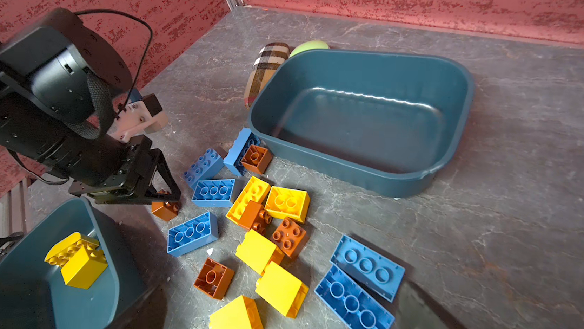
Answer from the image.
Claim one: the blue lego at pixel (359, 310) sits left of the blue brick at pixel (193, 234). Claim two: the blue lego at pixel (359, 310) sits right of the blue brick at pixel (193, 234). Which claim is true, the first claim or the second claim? the second claim
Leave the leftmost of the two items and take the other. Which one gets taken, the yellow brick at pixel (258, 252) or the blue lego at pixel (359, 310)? the blue lego
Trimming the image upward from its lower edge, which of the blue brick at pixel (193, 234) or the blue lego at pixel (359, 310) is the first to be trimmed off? the blue lego
